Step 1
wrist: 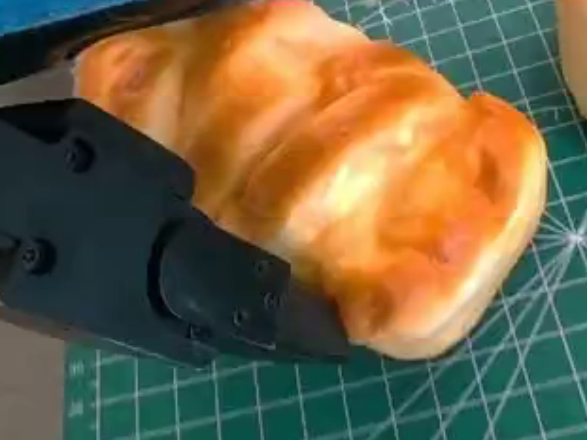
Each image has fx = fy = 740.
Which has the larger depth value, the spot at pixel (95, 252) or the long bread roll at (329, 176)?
long bread roll at (329, 176)
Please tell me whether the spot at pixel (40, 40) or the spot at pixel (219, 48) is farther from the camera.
spot at pixel (219, 48)
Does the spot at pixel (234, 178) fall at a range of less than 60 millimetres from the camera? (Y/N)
N.
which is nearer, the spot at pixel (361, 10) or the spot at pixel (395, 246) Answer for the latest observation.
spot at pixel (395, 246)
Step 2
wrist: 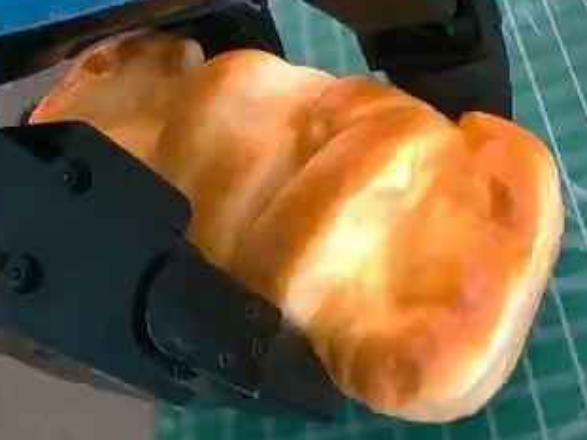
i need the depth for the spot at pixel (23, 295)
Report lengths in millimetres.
78
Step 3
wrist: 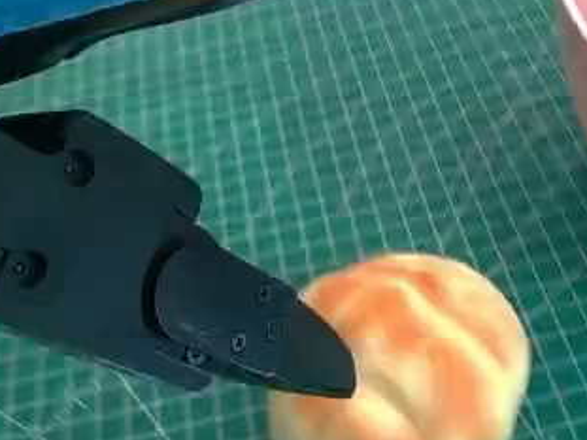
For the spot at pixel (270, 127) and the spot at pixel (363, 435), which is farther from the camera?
spot at pixel (270, 127)
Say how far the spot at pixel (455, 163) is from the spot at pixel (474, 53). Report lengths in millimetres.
68
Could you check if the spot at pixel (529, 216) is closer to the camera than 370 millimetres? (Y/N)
Y.
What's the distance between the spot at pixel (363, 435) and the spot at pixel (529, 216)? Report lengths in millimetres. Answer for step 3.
122
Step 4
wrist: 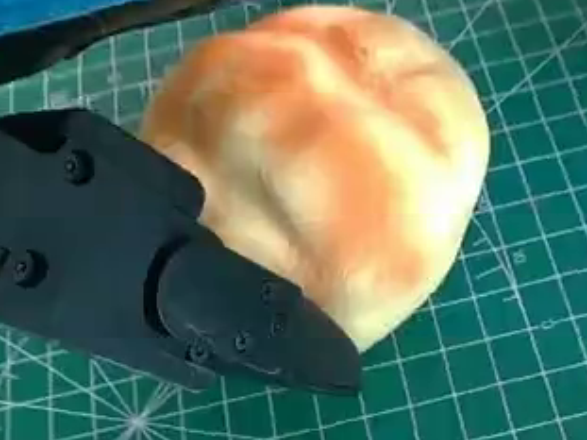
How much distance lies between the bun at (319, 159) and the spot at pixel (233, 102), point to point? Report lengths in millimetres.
20
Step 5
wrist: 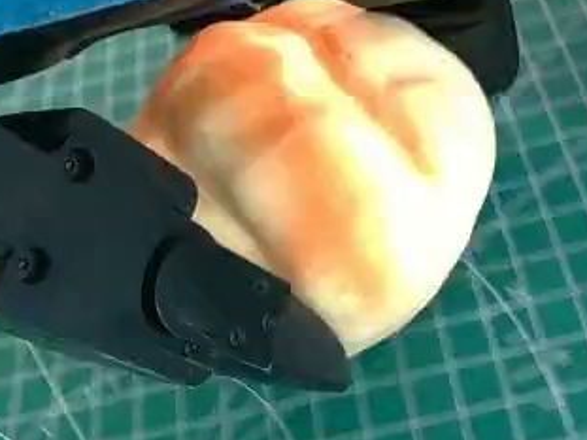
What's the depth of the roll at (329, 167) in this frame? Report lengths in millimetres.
119
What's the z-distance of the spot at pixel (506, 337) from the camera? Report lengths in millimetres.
150
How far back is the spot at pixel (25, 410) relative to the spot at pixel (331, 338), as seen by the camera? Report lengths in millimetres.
54
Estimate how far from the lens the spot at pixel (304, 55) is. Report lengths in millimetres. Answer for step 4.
141
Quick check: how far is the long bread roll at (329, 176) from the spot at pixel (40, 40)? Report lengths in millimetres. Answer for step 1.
73
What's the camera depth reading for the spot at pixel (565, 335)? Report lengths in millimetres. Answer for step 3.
246
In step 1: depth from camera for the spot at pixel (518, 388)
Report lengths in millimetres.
150
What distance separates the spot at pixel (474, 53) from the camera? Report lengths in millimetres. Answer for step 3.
332
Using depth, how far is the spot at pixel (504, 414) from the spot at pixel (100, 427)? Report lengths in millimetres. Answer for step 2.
95
